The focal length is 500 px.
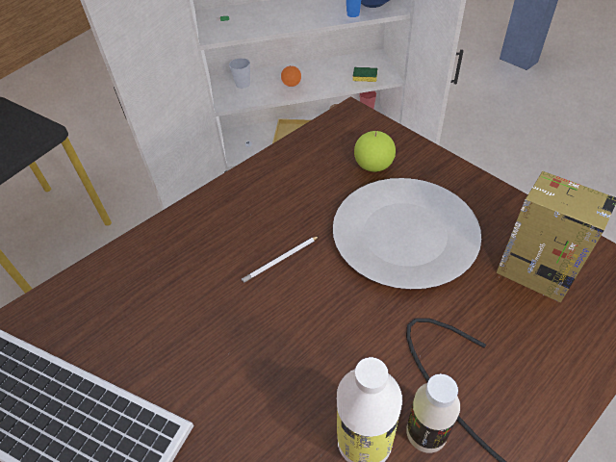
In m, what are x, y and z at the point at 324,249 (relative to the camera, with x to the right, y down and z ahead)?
(0.026, 0.030, 0.791)

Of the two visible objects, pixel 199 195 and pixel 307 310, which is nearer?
pixel 307 310

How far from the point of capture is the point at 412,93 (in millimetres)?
1974

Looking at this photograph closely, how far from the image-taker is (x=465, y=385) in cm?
63.6

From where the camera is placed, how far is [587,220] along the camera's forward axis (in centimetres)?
59.9

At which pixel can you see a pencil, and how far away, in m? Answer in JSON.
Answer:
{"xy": [278, 260], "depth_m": 0.775}

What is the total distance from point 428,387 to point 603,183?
6.202ft

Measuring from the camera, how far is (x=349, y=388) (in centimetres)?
48.6

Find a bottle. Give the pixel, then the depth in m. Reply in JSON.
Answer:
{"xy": [433, 414], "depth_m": 0.515}

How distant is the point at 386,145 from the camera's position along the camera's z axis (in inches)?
33.73

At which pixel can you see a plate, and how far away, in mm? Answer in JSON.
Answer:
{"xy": [406, 233], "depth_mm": 800}

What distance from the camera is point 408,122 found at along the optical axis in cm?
208.2

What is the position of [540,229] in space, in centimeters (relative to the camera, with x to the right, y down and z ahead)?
(29.8, -0.2, 64.4)

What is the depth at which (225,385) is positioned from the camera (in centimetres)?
65.2

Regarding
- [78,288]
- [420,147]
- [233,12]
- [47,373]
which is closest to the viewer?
[47,373]

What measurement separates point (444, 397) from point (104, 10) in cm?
132.1

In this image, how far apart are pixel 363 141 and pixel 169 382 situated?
49.2 centimetres

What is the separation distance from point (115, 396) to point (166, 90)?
125.8 cm

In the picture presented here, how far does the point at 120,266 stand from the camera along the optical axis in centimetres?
79.0

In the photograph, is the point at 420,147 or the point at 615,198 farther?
the point at 420,147
